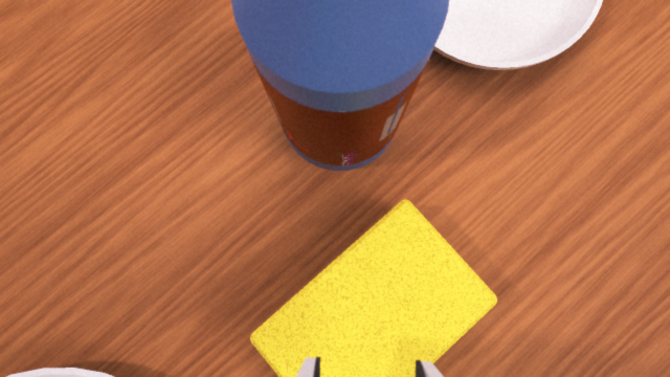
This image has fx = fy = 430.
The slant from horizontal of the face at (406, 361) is 0 degrees.
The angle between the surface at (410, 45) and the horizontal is 58 degrees.
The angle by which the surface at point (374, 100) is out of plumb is 0 degrees.
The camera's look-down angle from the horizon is 81 degrees.
